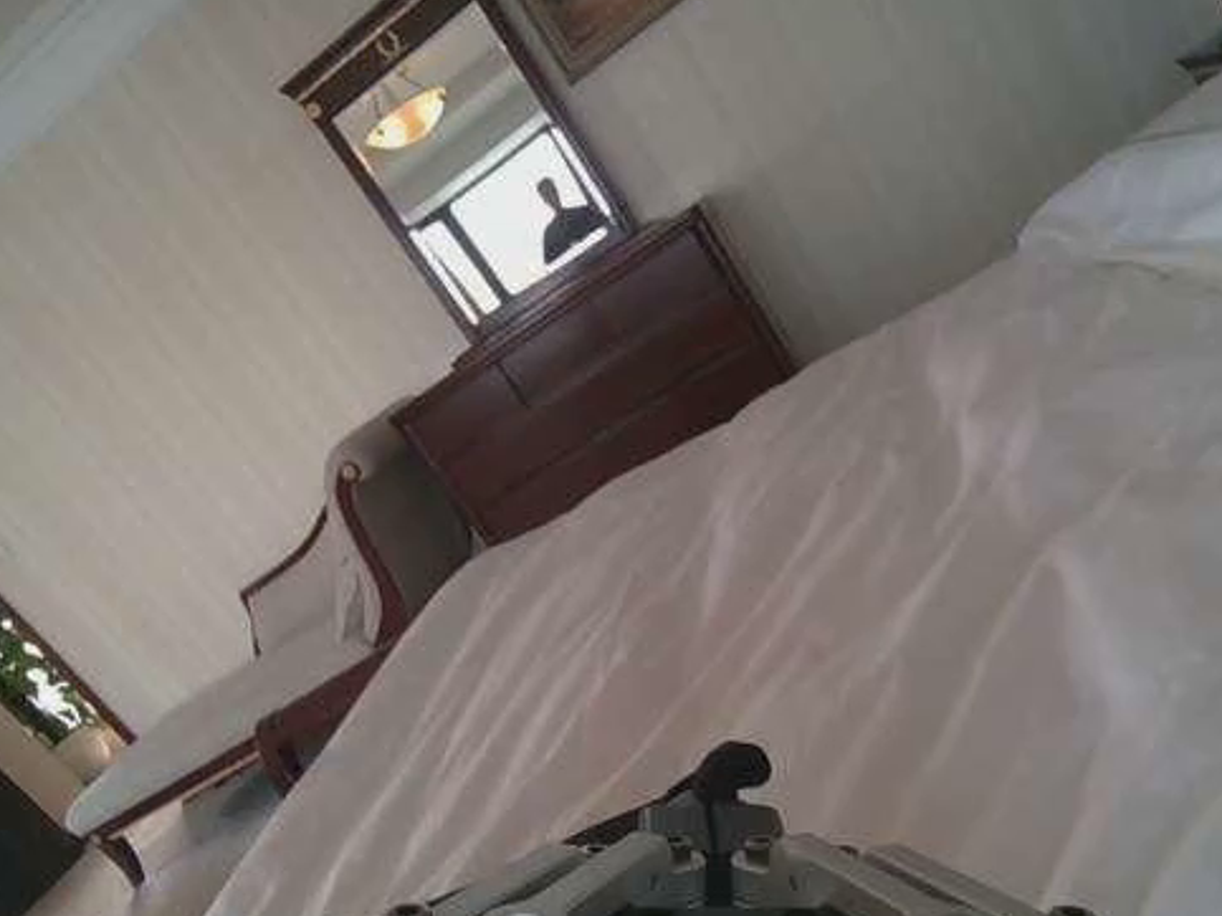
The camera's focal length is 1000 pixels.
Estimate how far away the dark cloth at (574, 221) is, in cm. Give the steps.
Actual size ≈ 19.9 cm
Edges: (544, 243), (594, 208)
Apparent size = √((594 - 544)² + (243 - 208)²) = 61 px
Depth = focal length × actual size / apparent size = 1000 × 19.9 / 61 = 326.2 cm
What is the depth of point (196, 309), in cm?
350.6
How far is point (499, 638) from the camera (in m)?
1.211
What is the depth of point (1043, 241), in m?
1.309
